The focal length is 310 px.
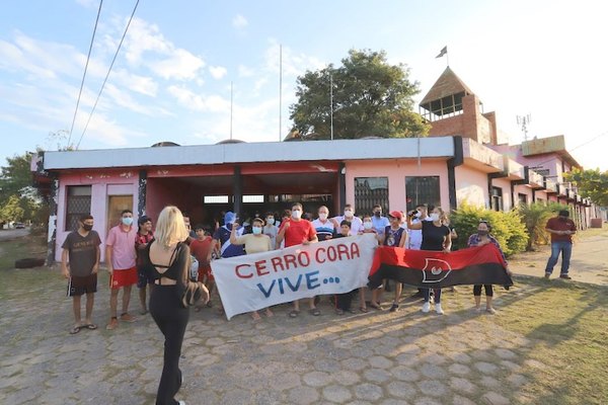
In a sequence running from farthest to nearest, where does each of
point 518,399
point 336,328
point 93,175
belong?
point 93,175
point 336,328
point 518,399

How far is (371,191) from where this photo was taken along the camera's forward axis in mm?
9836

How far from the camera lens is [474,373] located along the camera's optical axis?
3.15 m

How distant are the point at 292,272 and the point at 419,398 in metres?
2.67

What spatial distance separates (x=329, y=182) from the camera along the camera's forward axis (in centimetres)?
1334

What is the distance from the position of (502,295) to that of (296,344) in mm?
4459

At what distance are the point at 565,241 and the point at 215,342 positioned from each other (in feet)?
25.7

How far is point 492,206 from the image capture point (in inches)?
495

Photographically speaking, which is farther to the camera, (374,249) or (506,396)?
(374,249)

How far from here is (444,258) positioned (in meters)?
5.16

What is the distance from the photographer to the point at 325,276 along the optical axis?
17.0 ft

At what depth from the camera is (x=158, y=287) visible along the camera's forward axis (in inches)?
103

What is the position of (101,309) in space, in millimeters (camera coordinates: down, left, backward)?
(1862, 3520, -5469)

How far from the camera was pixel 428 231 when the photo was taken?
17.2 ft

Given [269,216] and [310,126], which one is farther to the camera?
[310,126]

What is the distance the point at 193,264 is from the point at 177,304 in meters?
2.92

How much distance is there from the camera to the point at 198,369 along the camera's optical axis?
3.30m

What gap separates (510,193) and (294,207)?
14744mm

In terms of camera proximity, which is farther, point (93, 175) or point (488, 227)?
point (93, 175)

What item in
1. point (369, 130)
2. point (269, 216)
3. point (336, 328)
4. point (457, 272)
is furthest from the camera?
point (369, 130)

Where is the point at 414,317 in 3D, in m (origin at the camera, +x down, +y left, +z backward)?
(1.74, -1.68, -4.75)

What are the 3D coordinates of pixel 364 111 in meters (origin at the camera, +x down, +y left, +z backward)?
(-6.45, -4.29, -22.34)

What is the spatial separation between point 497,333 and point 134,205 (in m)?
10.6
